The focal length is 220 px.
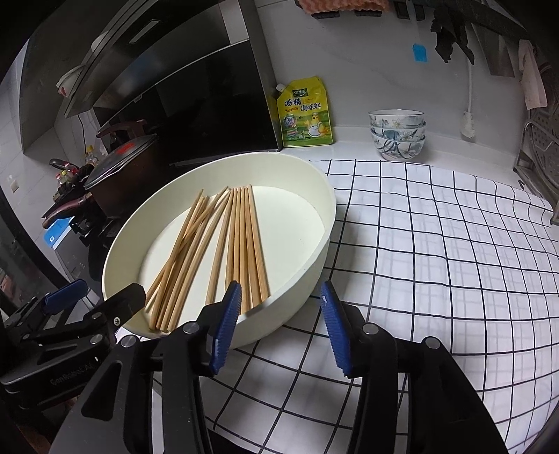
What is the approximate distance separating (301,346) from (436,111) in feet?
1.77

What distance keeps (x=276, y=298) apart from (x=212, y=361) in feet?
0.23

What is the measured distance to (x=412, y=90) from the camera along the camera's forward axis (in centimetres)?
32.8

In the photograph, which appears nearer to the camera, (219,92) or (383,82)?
(383,82)

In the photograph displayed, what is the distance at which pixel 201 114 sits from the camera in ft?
1.58

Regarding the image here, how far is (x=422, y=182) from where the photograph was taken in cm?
29.7

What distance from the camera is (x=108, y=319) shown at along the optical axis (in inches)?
3.28

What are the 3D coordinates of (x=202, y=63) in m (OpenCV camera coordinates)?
(-0.188, -0.424, 0.365)

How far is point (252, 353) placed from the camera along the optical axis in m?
0.18

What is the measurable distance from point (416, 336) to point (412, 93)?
48.3cm

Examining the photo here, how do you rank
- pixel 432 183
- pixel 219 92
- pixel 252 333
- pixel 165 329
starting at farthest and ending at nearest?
pixel 219 92, pixel 432 183, pixel 165 329, pixel 252 333

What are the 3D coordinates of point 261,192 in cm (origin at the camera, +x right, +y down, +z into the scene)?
(-2.9, -7.1, 32.6)

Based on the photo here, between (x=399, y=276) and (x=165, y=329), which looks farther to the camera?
(x=399, y=276)

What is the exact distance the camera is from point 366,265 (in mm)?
224

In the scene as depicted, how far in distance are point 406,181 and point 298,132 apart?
0.951 ft

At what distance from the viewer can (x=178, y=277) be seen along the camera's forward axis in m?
0.23

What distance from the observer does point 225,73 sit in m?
0.38
